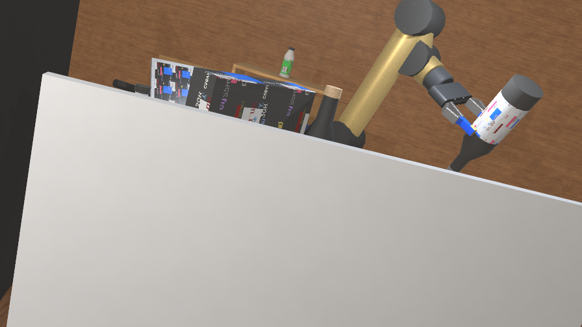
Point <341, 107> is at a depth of 2.12 m.
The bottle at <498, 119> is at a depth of 1.10 m.
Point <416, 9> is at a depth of 1.19 m.
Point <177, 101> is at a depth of 1.30 m.
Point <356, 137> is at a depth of 1.36 m.
